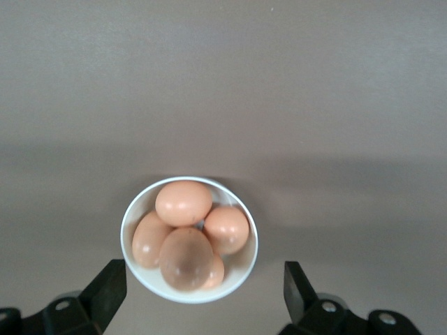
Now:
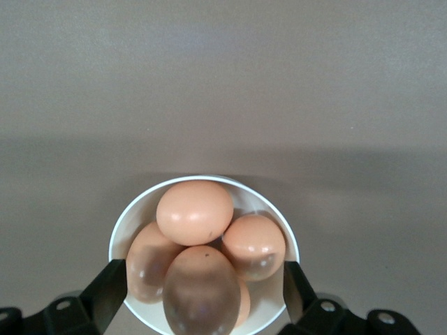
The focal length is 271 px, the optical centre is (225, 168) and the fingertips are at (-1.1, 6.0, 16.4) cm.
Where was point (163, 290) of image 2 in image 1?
[159, 259]
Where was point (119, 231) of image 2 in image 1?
[128, 216]
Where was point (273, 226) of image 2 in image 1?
[241, 215]
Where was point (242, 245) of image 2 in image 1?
[217, 227]
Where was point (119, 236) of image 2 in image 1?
[128, 220]
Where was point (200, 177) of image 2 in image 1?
[188, 178]
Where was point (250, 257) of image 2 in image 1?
[222, 236]
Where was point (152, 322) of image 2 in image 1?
[152, 283]
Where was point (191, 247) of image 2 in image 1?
[180, 228]
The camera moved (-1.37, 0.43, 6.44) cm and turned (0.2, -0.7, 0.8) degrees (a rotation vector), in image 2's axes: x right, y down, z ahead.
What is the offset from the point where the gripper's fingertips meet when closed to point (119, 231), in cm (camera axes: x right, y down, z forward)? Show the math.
In image 1: (128, 216)
Lens distortion: small
Without the rotation = (128, 216) rotated by (-0.2, 0.7, -0.8) degrees = (132, 218)
Parallax in x = 132 - 119 = 13 px
Pixels from centre = 132 - 225 = -93 px
Depth = (focal length * move right - pixels from centre * move ahead) / parallax = (271 * (-1.37) - (-93) * 6.44) / 13 = (-371.27 - (-598.92)) / 13 = 227.65 / 13 = 17.5 cm
Right of the camera = (x - centre x) * depth / focal length = (119 - 225) * 17.5 / 271 = -6.8 cm
Down from the camera = (y - centre y) * depth / focal length = (231 - 168) * 17.5 / 271 = 4.1 cm
Offset = (right, down, depth) - fingertips = (-6.8, 4.1, 17.5) - (-1.1, 6.0, 16.4) = (-5.7, -1.9, 1.1) cm
Would the fingertips close on that exact spot? no
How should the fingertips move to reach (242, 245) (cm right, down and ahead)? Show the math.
In image 1: (217, 227)
Lens distortion: small
Without the rotation = (217, 227) rotated by (-0.2, 0.7, -0.8) degrees = (221, 228)
Parallax in x = 221 - 242 = -21 px
Pixels from centre = 221 - 225 = -4 px
Depth = (focal length * move right - pixels from centre * move ahead) / parallax = (271 * (-1.37) - (-4) * 6.44) / (-21) = (-371.27 - (-25.76)) / (-21) = -345.51 / (-21) = 16.5 cm
Right of the camera = (x - centre x) * depth / focal length = (242 - 225) * 16.5 / 271 = 1.0 cm
Down from the camera = (y - centre y) * depth / focal length = (245 - 168) * 16.5 / 271 = 4.7 cm
Offset = (right, down, depth) - fingertips = (1.0, 4.7, 16.5) - (-1.1, 6.0, 16.4) = (2.1, -1.3, 0.1) cm
Would the fingertips close on that exact spot? maybe
